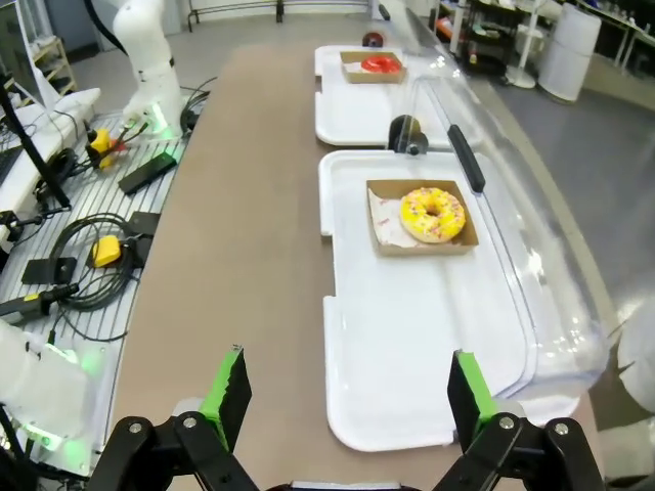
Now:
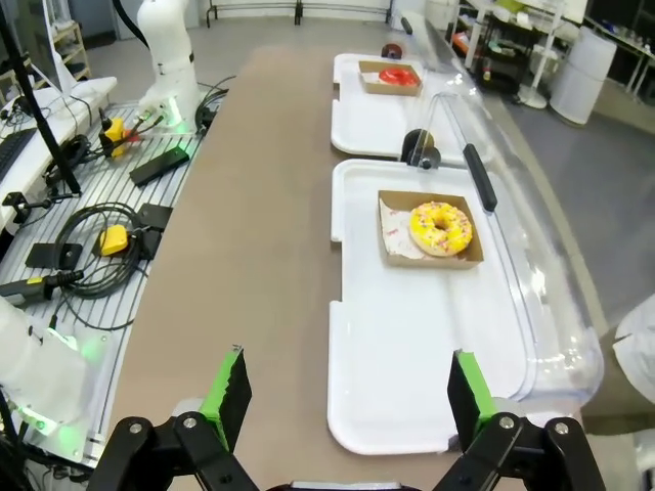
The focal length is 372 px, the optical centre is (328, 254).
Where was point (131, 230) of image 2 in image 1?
[123, 239]
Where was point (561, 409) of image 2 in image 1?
[567, 393]
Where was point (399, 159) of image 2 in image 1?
[386, 147]
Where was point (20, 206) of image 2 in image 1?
[13, 224]
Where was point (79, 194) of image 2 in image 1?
[69, 208]
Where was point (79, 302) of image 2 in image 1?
[76, 315]
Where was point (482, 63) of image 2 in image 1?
[467, 47]
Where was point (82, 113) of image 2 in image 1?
[67, 126]
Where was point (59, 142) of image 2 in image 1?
[46, 158]
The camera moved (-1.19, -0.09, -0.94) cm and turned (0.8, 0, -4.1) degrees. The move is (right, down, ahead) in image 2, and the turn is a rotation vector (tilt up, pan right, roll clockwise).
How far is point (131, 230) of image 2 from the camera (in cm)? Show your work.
In image 1: (123, 239)
Lens distortion: too large to triangulate
Depth ≈ 69.4 cm
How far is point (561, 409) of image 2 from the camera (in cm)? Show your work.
In image 1: (567, 393)
Lens distortion: too large to triangulate
Depth ≈ 36.8 cm
